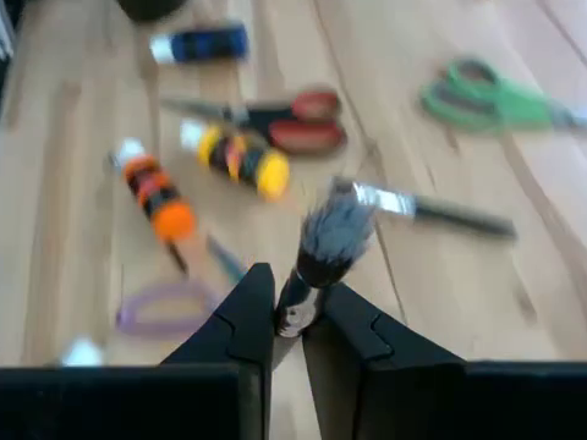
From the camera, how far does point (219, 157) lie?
33.2 centimetres

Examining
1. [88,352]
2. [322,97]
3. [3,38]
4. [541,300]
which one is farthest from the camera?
[3,38]

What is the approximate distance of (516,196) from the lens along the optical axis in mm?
325

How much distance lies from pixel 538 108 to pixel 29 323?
0.456 m

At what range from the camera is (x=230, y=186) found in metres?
0.350

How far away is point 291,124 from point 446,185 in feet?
0.463

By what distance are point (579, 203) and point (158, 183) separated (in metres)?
0.324

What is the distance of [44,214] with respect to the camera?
352 millimetres

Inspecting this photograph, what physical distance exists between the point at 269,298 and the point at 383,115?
31.9 centimetres

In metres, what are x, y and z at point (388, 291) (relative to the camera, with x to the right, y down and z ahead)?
(0.068, 0.052, 0.299)

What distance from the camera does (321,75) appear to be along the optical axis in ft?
1.313

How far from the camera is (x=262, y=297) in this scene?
0.278 ft

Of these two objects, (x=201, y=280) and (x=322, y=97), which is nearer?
(x=201, y=280)

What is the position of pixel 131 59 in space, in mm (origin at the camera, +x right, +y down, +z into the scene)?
(-183, -182, 437)

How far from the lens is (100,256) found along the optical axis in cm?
32.9

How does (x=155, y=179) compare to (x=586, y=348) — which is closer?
(x=586, y=348)

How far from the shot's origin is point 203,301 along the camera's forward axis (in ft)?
0.997
